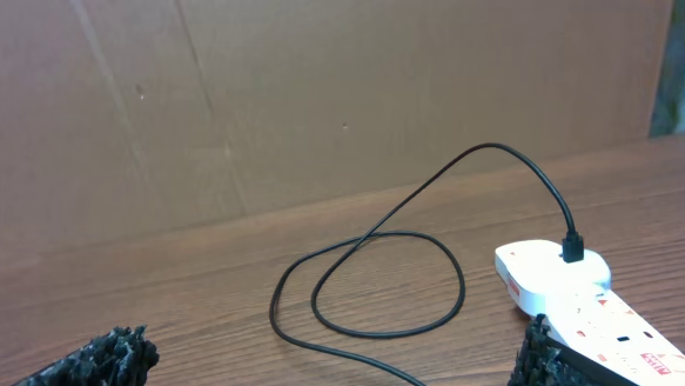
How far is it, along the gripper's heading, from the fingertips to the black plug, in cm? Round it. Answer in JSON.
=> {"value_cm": 18}
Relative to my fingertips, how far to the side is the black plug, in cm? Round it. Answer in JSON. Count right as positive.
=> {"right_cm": 18}
